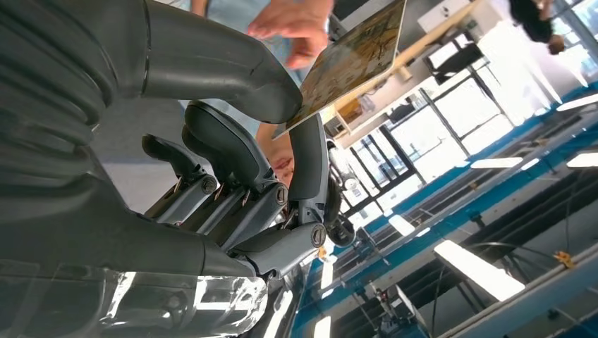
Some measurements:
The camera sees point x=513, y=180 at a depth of 3.10 m.
